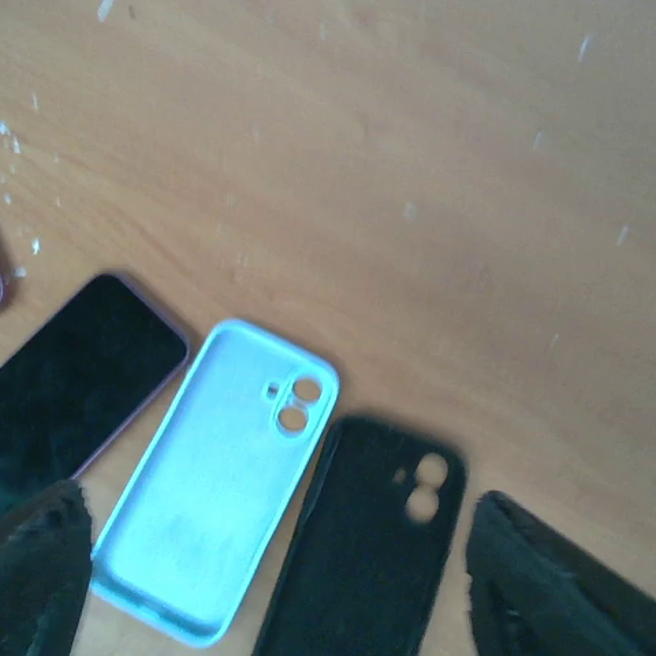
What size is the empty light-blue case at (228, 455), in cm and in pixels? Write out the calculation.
True span ≈ 15.8 cm
Edge pixels: (143, 621), (288, 342)
Span in pixels = √((288 - 143)² + (621 - 342)²) = 314 px
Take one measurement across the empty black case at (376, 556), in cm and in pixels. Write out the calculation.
True span ≈ 7.8 cm
Edge pixels: (295, 530), (441, 578)
Span in pixels = √((441 - 295)² + (578 - 530)²) = 154 px
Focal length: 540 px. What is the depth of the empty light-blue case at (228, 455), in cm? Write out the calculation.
Depth = focal length · true span / span in pixels = 540 · 15.8 / 314 = 27.2 cm
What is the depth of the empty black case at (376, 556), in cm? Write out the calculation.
Depth = focal length · true span / span in pixels = 540 · 7.8 / 154 = 27.4 cm
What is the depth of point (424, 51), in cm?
34.3
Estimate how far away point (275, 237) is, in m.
0.31
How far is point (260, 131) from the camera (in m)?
0.33
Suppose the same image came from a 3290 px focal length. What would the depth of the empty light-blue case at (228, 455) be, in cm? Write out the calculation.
Depth = focal length · true span / span in pixels = 3290 · 15.8 / 314 = 165.5 cm
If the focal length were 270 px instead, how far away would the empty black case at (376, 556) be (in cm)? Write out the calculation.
Depth = focal length · true span / span in pixels = 270 · 7.8 / 154 = 13.7 cm
